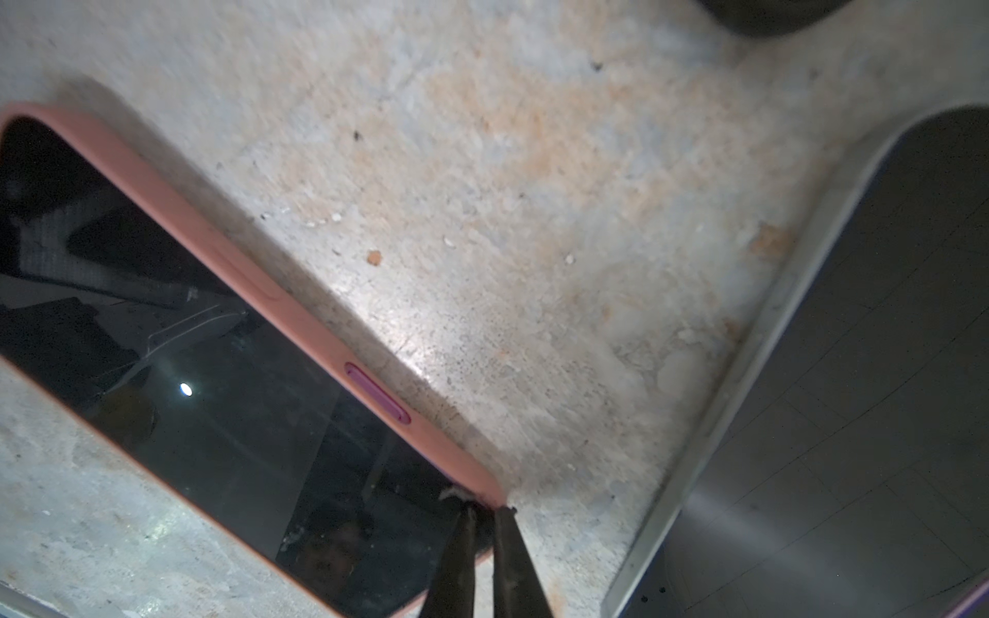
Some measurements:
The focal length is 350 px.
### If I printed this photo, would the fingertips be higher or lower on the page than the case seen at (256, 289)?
Lower

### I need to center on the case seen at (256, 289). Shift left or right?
Left

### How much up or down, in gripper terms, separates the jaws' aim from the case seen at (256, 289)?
Up by 5.9 centimetres

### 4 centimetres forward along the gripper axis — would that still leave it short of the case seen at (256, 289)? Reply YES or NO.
NO

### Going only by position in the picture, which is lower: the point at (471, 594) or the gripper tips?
The point at (471, 594)

